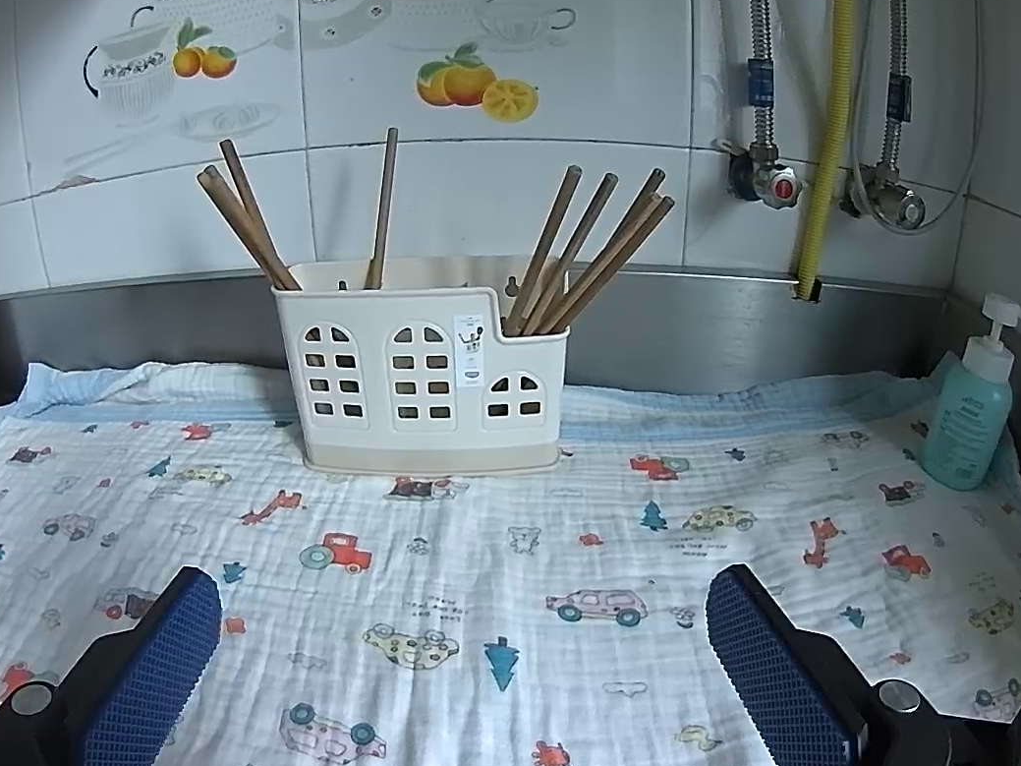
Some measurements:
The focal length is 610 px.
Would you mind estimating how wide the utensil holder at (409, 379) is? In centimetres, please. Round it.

19

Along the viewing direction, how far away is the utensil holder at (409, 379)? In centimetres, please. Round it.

40

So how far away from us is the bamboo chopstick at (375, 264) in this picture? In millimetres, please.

419

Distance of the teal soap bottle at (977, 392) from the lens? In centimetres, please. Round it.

35

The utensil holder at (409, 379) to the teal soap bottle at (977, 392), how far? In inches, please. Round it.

18

